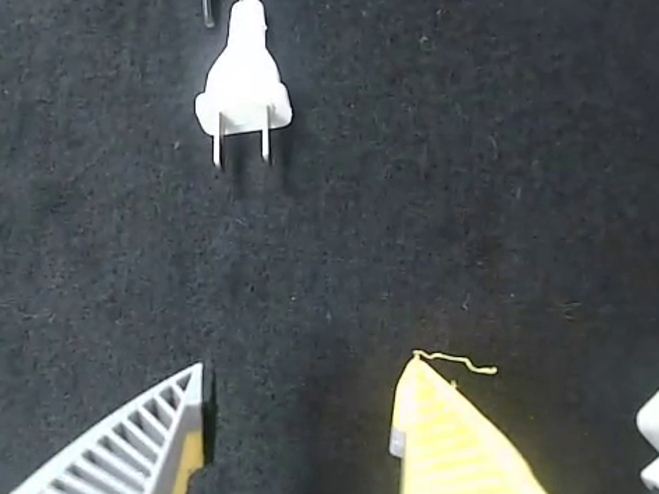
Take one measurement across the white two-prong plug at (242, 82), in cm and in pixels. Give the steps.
Actual size ≈ 2.2 cm
Edges: (197, 96), (278, 72)
Size in pixels = sqrt((278 - 197)^2 + (96 - 72)^2) = 84 px
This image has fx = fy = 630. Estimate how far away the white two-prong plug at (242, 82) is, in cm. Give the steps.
Distance from the camera = focal length * actual size / size in pixels = 630 * 2.2 / 84 = 16.5 cm
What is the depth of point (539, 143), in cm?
15.6
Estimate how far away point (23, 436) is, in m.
0.161
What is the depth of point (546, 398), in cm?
14.1
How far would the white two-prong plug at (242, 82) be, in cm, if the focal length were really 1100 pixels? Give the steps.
Distance from the camera = focal length * actual size / size in pixels = 1100 * 2.2 / 84 = 28.8 cm
